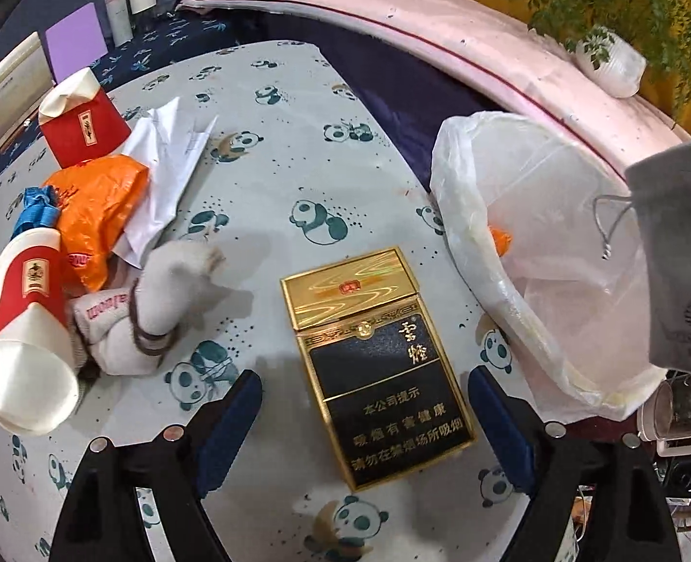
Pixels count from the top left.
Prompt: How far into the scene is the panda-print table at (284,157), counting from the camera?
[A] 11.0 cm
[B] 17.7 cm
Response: [B]

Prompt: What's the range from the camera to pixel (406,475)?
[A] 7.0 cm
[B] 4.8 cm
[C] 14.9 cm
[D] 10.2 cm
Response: [D]

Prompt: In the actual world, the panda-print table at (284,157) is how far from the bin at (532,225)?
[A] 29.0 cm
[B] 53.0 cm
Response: [A]

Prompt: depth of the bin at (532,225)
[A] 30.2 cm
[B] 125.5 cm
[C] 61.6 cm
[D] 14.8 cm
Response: [A]

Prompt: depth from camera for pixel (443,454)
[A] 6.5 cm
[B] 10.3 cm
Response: [B]

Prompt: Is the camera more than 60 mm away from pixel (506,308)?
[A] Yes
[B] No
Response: [A]

